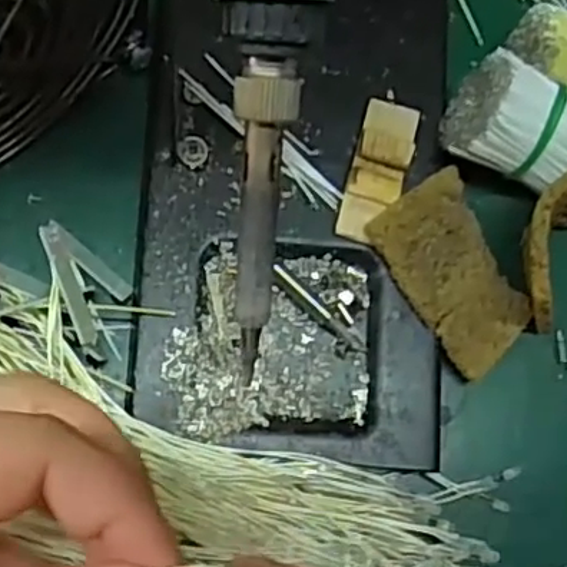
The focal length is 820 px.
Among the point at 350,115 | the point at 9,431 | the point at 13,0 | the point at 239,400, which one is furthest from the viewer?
the point at 350,115

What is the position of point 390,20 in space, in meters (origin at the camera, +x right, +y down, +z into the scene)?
(0.037, -0.093, 0.301)

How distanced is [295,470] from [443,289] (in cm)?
7.8

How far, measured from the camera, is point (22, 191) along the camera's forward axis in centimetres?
27.6

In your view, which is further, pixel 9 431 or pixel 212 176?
pixel 212 176

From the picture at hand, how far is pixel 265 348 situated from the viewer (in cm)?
27.1

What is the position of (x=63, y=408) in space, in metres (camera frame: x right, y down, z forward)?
(-0.050, 0.028, 0.182)

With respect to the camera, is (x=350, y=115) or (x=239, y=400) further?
(x=350, y=115)

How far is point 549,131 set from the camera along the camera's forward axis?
0.28m

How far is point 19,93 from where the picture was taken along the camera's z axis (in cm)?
24.7

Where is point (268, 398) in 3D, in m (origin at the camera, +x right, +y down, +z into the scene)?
(-0.005, 0.038, 0.265)

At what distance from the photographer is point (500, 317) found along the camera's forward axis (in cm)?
28.5

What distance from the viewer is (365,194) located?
0.28m

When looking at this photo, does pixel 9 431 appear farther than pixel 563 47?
No

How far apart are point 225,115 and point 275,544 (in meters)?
0.14

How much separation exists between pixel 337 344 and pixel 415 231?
4.5cm

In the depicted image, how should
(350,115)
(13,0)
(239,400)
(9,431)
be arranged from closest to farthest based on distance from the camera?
(9,431) < (13,0) < (239,400) < (350,115)

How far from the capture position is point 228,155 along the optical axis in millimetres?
278

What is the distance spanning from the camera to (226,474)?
0.25m

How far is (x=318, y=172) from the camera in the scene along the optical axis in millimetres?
281

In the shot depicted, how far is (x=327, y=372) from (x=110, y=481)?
0.12 m
